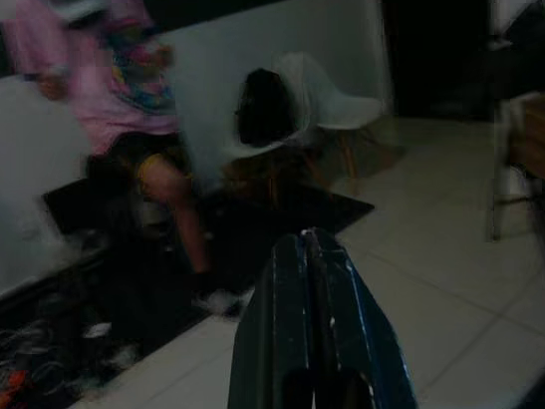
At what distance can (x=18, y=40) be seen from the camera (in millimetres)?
1186

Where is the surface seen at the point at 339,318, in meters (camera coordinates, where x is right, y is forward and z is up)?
(0.012, 0.073, -0.020)

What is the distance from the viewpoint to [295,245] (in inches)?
3.77

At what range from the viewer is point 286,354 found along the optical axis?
68mm

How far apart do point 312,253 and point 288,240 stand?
0.034 ft

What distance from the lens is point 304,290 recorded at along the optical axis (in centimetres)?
8.0

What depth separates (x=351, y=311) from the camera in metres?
0.07

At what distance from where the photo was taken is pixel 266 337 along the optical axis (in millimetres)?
73

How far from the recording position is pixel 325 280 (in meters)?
0.08

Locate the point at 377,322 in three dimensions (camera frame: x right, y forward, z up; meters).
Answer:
(0.019, 0.074, -0.021)

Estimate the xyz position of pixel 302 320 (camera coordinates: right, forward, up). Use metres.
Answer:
(0.005, 0.073, -0.021)

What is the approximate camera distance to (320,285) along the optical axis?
81mm

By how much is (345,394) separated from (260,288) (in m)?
0.03

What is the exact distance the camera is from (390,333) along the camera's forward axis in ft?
0.24

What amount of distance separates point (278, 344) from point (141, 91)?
1.35 metres

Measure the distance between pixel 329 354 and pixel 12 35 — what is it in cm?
145.6
